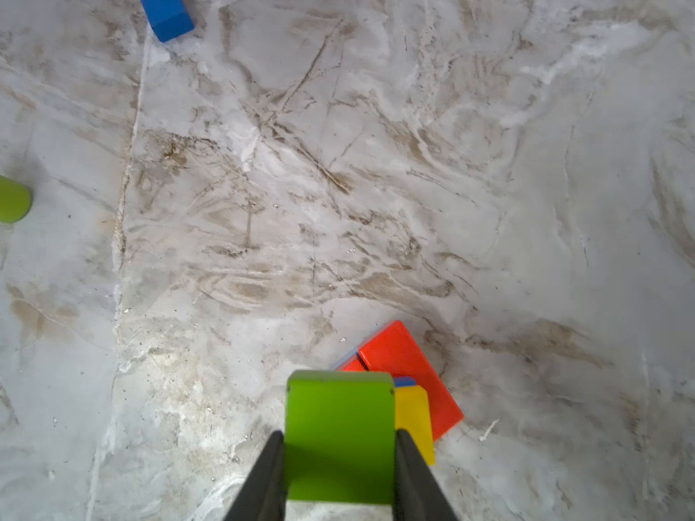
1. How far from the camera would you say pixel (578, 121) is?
Roughly 251 mm.
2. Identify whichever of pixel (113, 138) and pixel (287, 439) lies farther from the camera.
Pixel (113, 138).
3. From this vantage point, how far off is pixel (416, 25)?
Roughly 264 mm.
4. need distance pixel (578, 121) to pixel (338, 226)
Roughly 198 mm.
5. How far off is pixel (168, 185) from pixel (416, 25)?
Roughly 230 mm.
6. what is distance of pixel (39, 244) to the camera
Roughly 233 mm.
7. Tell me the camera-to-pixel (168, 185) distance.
Roughly 240 mm.
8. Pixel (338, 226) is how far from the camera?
Roughly 236 mm.
